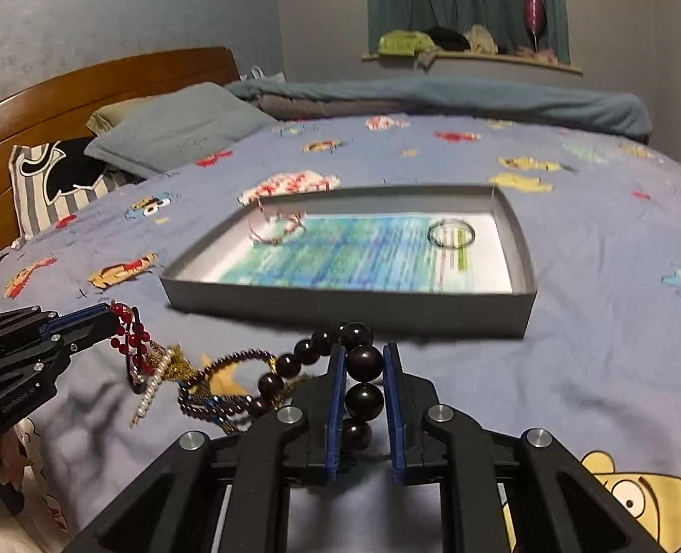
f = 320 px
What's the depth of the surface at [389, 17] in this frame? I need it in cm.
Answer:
About 179.8 cm
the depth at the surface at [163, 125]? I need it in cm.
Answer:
About 83.4 cm
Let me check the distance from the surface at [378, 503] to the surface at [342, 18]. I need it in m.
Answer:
About 2.614 m
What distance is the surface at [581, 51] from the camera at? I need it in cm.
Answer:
About 127.0 cm
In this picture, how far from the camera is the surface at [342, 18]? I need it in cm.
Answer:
About 178.4 cm
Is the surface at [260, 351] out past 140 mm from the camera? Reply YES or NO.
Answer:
YES
